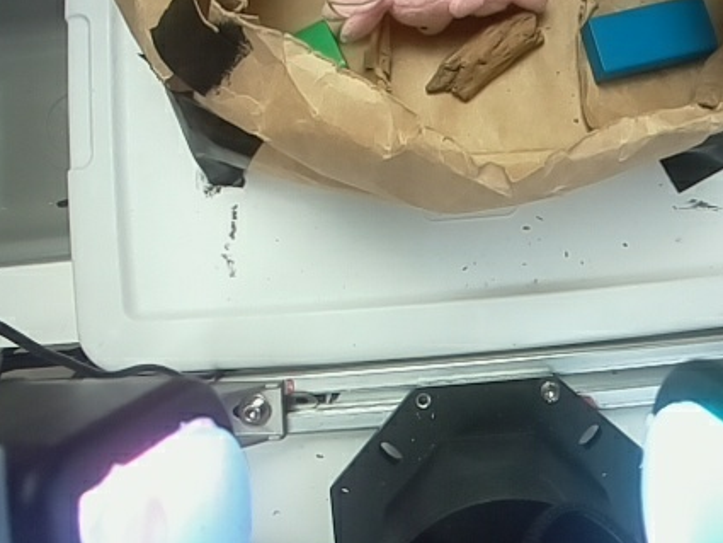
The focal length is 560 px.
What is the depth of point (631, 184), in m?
0.284
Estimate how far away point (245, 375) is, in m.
0.279
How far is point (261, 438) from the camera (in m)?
0.266
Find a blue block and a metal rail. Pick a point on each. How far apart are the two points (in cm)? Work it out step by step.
Blue block: pixel (650, 34), depth ≈ 27.0 cm
Metal rail: pixel (587, 363), depth ≈ 27.0 cm
Offset across the image ≈ 16.3 cm
Depth offset = 27.0 - 27.0 = 0.0 cm
Distance = √(offset across the image² + depth offset²) = √(16.3² + 0.0²) = 16.3 cm
